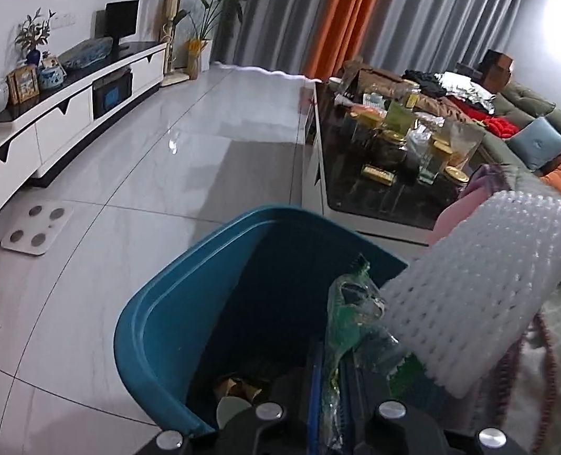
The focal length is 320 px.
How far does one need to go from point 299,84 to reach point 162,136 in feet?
5.718

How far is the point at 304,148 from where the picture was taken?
1869 millimetres

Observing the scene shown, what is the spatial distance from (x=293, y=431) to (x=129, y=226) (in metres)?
1.268

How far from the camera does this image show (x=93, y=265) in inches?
39.74

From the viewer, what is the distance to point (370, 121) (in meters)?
0.954

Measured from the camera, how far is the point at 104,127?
1719 mm

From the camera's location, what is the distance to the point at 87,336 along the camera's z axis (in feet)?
2.651

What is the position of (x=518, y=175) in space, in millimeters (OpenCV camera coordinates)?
(294, -76, 325)

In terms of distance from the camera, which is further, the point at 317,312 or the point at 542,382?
the point at 317,312

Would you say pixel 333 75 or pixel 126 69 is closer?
pixel 126 69

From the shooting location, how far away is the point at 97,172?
1.432 m

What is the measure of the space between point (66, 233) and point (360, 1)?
10.545ft

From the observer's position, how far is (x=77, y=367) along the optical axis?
0.727 m

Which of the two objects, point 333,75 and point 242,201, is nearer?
point 242,201

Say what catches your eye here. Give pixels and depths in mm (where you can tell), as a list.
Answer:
- crumpled clear-and-green plastic wrapper [350,316]
- dark coffee table [383,163]: 975 mm
- white TV cabinet [42,128]
- floor scale [35,227]
- open blue trash bin [158,331]: 199 mm

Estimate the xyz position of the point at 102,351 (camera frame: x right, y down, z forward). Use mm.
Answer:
(-532, 333, 787)

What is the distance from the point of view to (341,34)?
2.851 meters

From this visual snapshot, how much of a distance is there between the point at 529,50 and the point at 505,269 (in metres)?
3.716
